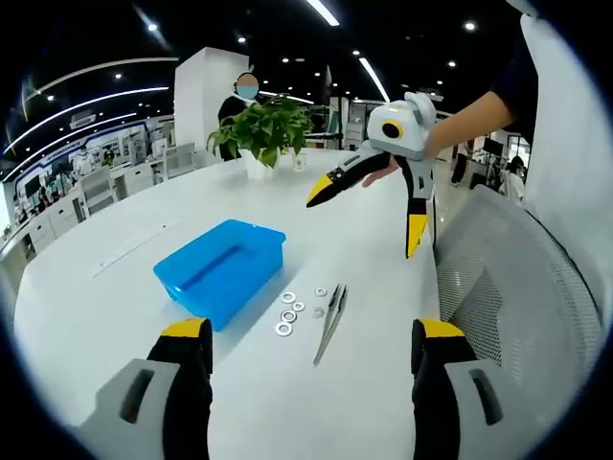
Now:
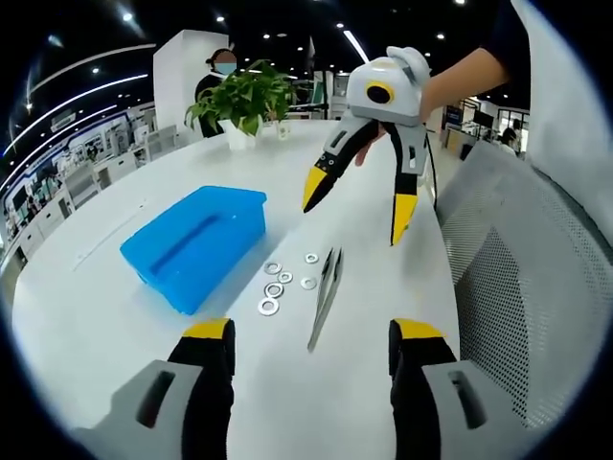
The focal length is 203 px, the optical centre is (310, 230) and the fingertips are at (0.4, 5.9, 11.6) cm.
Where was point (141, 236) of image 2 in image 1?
[173, 258]
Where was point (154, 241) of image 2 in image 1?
[185, 264]
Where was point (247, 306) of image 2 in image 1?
[266, 327]
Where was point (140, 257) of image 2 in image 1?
[172, 277]
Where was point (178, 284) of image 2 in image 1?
[205, 303]
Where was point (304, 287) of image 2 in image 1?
[313, 315]
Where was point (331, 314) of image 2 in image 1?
[334, 339]
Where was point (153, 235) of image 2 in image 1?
[184, 259]
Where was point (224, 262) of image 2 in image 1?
[248, 290]
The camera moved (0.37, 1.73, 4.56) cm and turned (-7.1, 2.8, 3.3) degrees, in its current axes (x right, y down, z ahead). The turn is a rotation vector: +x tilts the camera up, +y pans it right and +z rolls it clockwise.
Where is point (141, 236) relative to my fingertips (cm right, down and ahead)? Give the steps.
Match in image 1: (173, 258)
Lens distortion: too large to triangulate
Depth ≈ 18.3 cm
Right of the camera ≈ -20.7 cm
Down from the camera ≈ 0.7 cm
Offset = (right, down, depth) − fingertips = (-20.7, 0.7, 18.3) − (0.4, 5.9, 11.6) = (-21.1, -5.2, 6.7) cm
Between the fingers? no
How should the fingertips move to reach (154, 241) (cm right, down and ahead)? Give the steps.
Match in image 1: (185, 264)
Lens distortion: too large to triangulate
Depth ≈ 20.2 cm
Right of the camera ≈ -19.9 cm
Down from the camera ≈ 1.4 cm
Offset = (right, down, depth) − fingertips = (-19.9, 1.4, 20.2) − (0.4, 5.9, 11.6) = (-20.3, -4.5, 8.6) cm
Between the fingers? no
